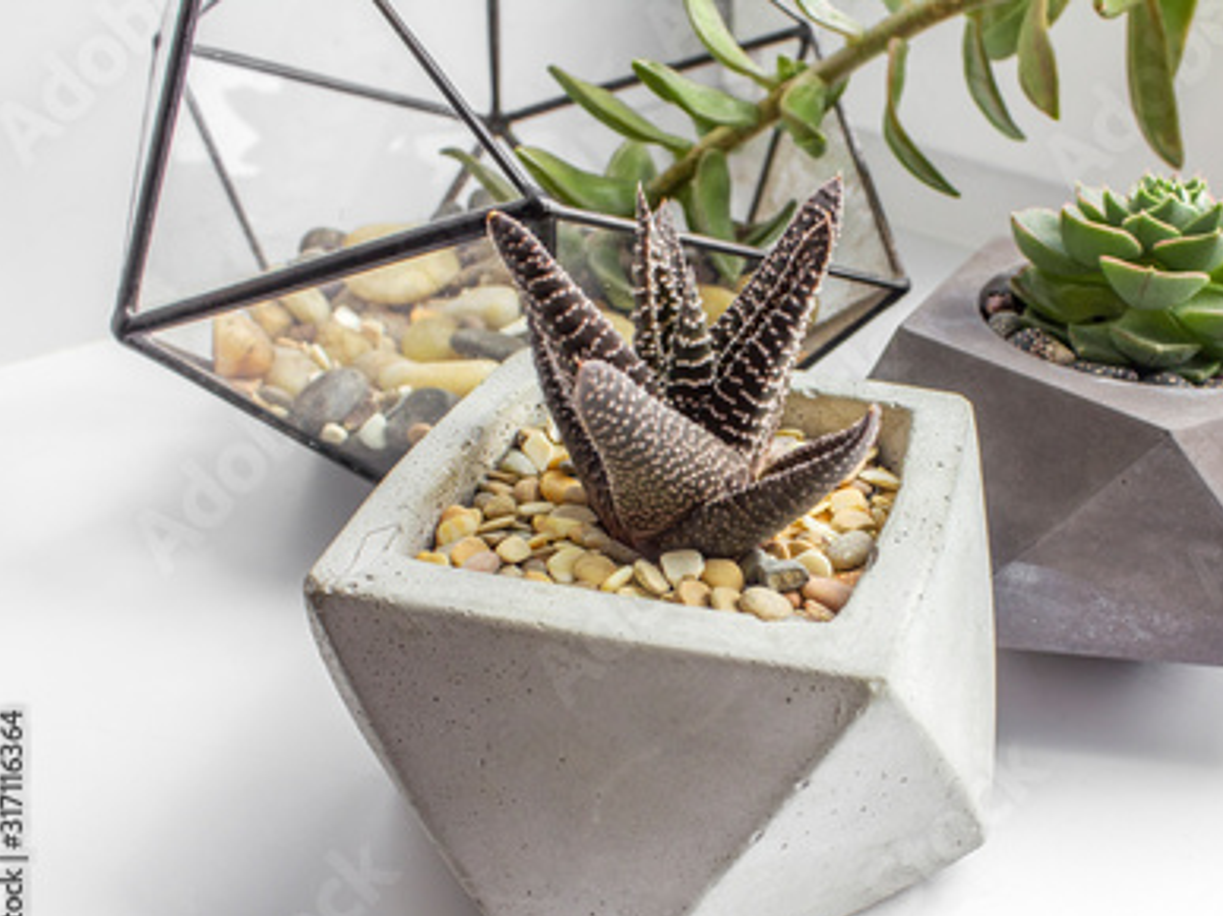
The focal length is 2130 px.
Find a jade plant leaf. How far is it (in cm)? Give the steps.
Pixel: (899, 131)
Edges: (886, 48), (930, 187)
Apparent size = √((930 − 886)² + (187 − 48)²) = 146 px
Real size ≈ 3.1 cm
Depth = focal length × real size ÷ apparent size = 2130 × 3.1 ÷ 146 = 45.2 cm
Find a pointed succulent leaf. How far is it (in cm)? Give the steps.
Pixel: (775, 494)
Edges: (662, 548), (876, 431)
Apparent size = √((876 − 662)² + (548 − 431)²) = 244 px
Real size ≈ 3.9 cm
Depth = focal length × real size ÷ apparent size = 2130 × 3.9 ÷ 244 = 34.0 cm
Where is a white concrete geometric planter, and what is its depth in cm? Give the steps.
Pixel: (674, 718)
Edges: (358, 718), (990, 712)
Apparent size = √((990 − 358)² + (718 − 712)²) = 632 px
Real size ≈ 9.8 cm
Depth = focal length × real size ÷ apparent size = 2130 × 9.8 ÷ 632 = 33.0 cm
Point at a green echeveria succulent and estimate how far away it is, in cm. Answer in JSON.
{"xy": [1158, 279], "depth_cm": 40.1}
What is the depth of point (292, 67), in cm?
42.1
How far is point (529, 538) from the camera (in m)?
0.359
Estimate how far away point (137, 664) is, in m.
0.426
